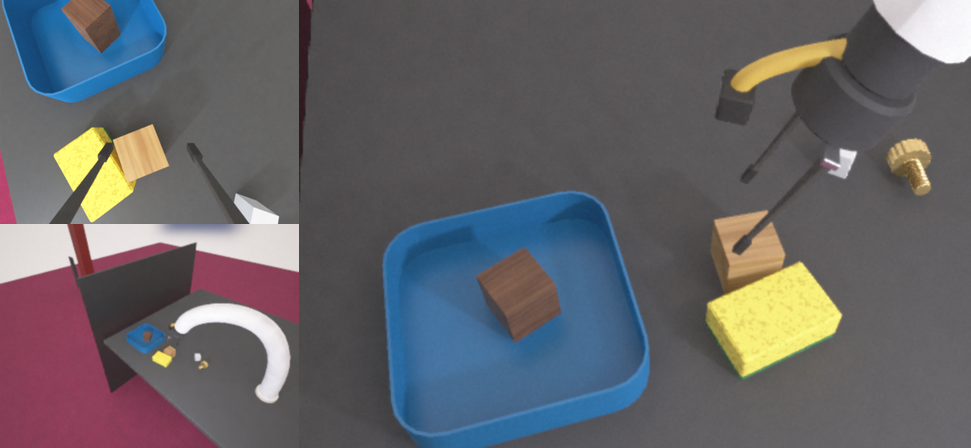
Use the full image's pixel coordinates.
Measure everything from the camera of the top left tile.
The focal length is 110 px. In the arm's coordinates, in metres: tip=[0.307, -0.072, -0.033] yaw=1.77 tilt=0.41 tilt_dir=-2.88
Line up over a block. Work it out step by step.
Block: pixel (140, 153)
Where the gripper would land: (150, 143)
Error right in the picture ≈ -0.010 m
Error up in the picture ≈ -0.011 m
Picture right, in the arm's axes = (cos(yaw), sin(yaw)) = (cos(1.77), sin(1.77)) = (-0.198, 0.980)
Picture up, in the arm's axes = (-sin(yaw), cos(yaw)) = (-0.980, -0.198)
Move = error right * picture right + error up * picture up = -0.010 * (-0.198, 0.980) + (-0.011) * (-0.980, -0.198) = (0.013, -0.008) m
Goal = tip + move = (0.307, -0.072) + (0.013, -0.008) = (0.320, -0.080) m
Length of the move = sqrt(0.013^2 + (-0.008)^2) = 0.015 m
Lined up before the move (within 0.02 m)? 0.015 < 0.02, so yes
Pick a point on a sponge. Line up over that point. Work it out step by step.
Sponge: pixel (106, 180)
Where the gripper would land: (150, 143)
Error right in the picture ≈ -0.051 m
Error up in the picture ≈ -0.045 m
Picture right, in the arm's axes = (cos(yaw), sin(yaw)) = (cos(1.77), sin(1.77)) = (-0.198, 0.980)
Picture up, in the arm's axes = (-sin(yaw), cos(yaw)) = (-0.980, -0.198)
Move = error right * picture right + error up * picture up = -0.051 * (-0.198, 0.980) + (-0.045) * (-0.980, -0.198) = (0.054, -0.041) m
Goal = tip + move = (0.307, -0.072) + (0.054, -0.041) = (0.361, -0.113) m
Length of the move = sqrt(0.054^2 + (-0.041)^2) = 0.068 m
Lined up before the move (within 0.02 m)? 0.068 >= 0.02, so no
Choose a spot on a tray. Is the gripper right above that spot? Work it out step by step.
Tray: pixel (74, 57)
Where the gripper would land: (150, 143)
Error right in the picture ≈ -0.131 m
Error up in the picture ≈ 0.135 m
Picture right, in the arm's axes = (cos(yaw), sin(yaw)) = (cos(1.77), sin(1.77)) = (-0.198, 0.980)
Picture up, in the arm's axes = (-sin(yaw), cos(yaw)) = (-0.980, -0.198)
Move = error right * picture right + error up * picture up = -0.131 * (-0.198, 0.980) + 0.135 * (-0.980, -0.198) = (-0.106, -0.155) m
Goal = tip + move = (0.307, -0.072) + (-0.106, -0.155) = (0.201, -0.227) m
Length of the move = sqrt((-0.106)^2 + (-0.155)^2) = 0.188 m
Lined up (within 0.02 m)? 0.188 >= 0.02, so no
